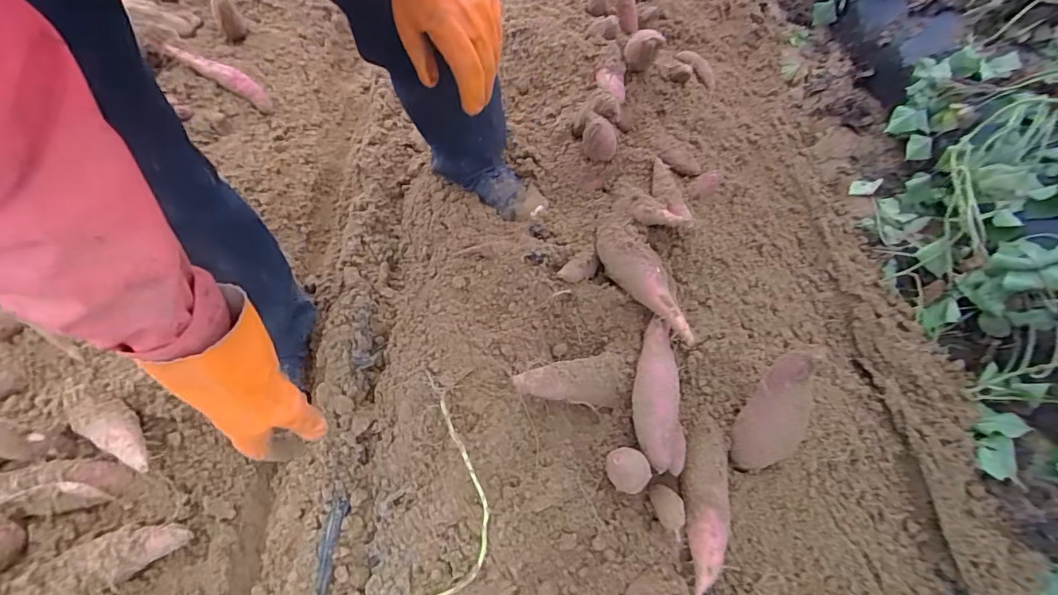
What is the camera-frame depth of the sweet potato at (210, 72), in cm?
92.9
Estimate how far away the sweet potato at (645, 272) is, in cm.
69.9
